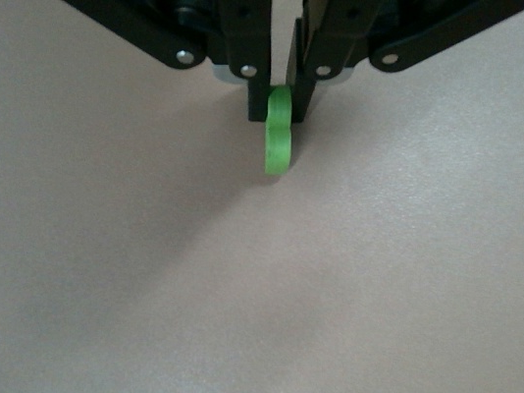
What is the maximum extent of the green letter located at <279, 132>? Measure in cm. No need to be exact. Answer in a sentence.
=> I'd guess 3 cm.
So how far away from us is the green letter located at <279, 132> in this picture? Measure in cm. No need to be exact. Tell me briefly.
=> Close to 14 cm.
